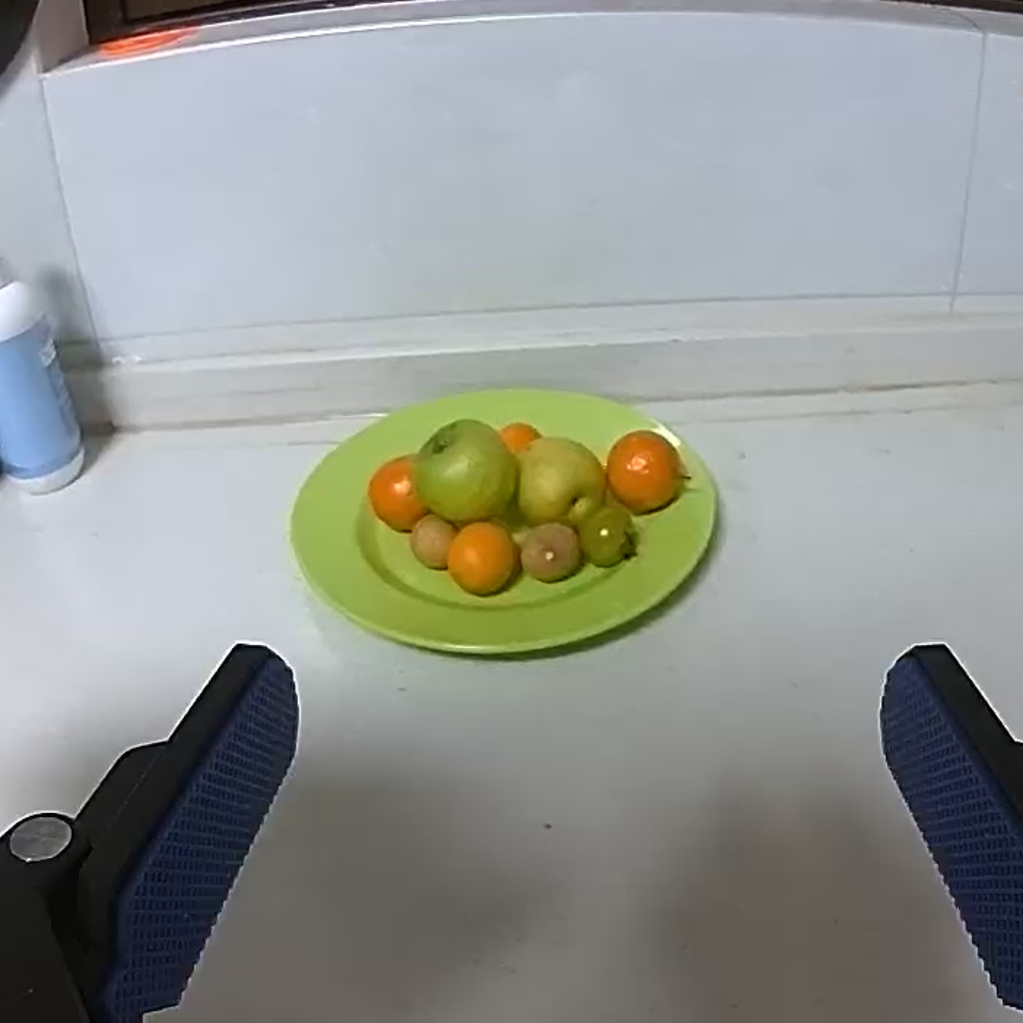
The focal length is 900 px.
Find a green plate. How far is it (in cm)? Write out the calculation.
Position in the image: (361, 569)
Endpoints: (292, 521), (714, 521)
Apparent span = 714 - 292 = 422 px
Actual span ≈ 22.1 cm
Depth = focal length × actual span / apparent span = 900 × 22.1 / 422 = 47.1 cm
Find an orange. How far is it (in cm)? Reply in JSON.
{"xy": [483, 556], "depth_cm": 41.7}
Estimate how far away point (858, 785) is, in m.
0.331
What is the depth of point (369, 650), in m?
0.405
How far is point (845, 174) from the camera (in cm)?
54.1
